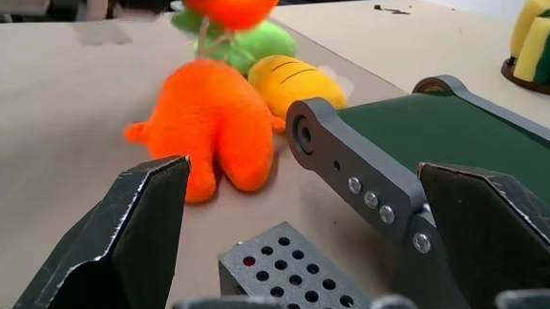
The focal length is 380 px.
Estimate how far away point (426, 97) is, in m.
0.248
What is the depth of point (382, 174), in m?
0.172
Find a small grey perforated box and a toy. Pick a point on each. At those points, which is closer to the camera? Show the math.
Small grey perforated box: at (278, 265), depth ≈ 17.2 cm
Toy: at (210, 115), depth ≈ 25.9 cm
Comparison: 17.2 < 25.9
Closer to the camera: small grey perforated box
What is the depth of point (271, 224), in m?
0.229
